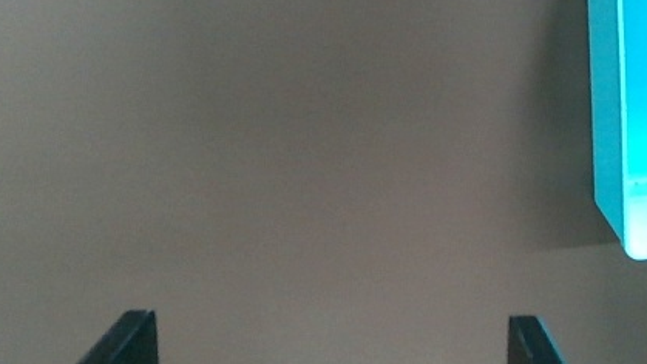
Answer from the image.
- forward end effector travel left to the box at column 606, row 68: 37 cm.
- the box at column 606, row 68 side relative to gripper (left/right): Right.
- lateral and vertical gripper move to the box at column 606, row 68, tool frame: Right 22 cm and up 5 cm.
